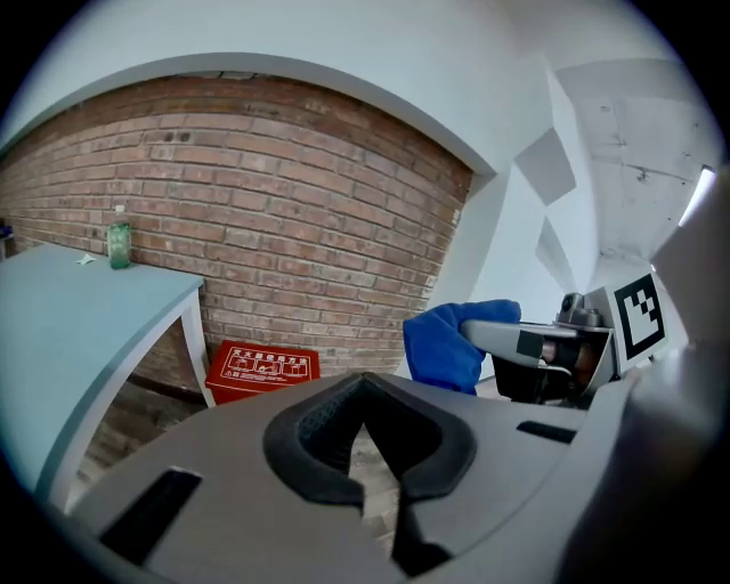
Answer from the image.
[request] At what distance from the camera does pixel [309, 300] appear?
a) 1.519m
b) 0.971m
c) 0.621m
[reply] c)
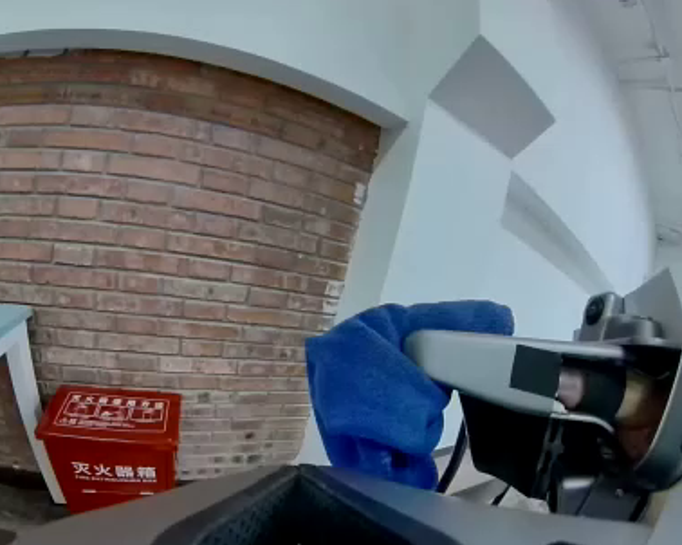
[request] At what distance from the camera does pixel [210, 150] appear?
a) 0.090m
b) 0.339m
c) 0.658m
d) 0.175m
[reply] c)
